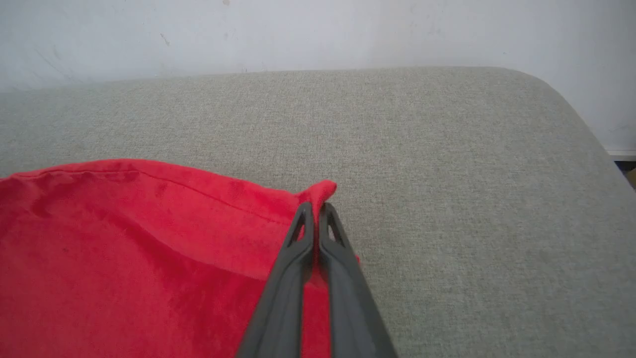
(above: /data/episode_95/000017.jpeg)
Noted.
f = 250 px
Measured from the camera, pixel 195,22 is thirty-eight centimetres away.
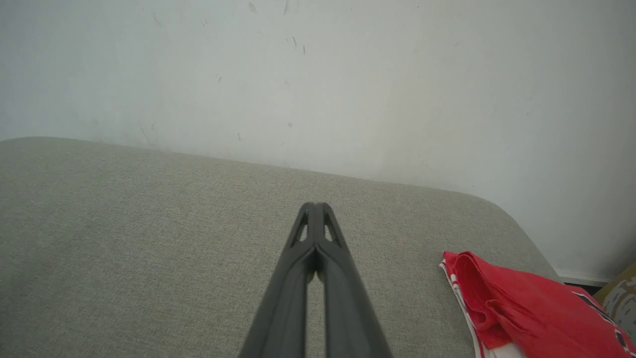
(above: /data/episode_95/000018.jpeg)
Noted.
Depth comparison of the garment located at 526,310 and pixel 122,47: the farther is pixel 122,47.
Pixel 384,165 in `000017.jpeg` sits twenty-one centimetres from the camera.
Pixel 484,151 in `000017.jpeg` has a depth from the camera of twenty-two centimetres.
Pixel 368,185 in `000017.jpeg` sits twenty centimetres from the camera.
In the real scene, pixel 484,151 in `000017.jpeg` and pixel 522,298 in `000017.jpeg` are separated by thirteen centimetres, point to point.
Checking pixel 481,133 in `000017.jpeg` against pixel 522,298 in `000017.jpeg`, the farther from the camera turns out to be pixel 481,133 in `000017.jpeg`.
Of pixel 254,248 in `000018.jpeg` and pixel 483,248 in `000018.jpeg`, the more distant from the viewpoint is pixel 483,248 in `000018.jpeg`.
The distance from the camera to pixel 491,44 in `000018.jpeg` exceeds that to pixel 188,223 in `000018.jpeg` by ten centimetres.
